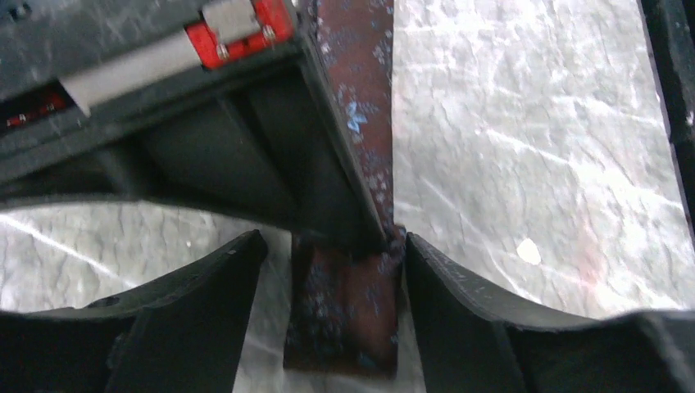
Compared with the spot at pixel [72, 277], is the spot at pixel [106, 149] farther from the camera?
No.
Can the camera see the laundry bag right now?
No.
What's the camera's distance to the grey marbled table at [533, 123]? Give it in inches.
6.7 inches.
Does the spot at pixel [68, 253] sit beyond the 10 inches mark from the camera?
No.
